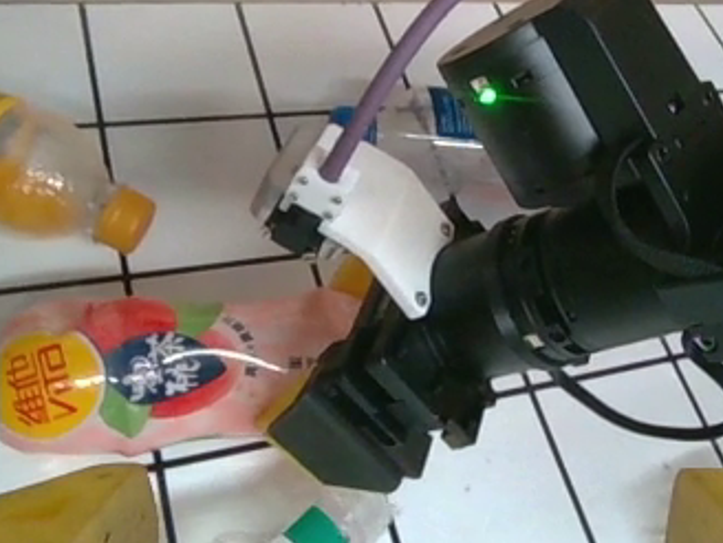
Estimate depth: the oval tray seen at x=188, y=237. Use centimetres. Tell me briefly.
I can't see the oval tray here.
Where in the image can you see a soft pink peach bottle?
x=128, y=374
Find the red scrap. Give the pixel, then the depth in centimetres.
I don't see the red scrap anywhere in the frame.
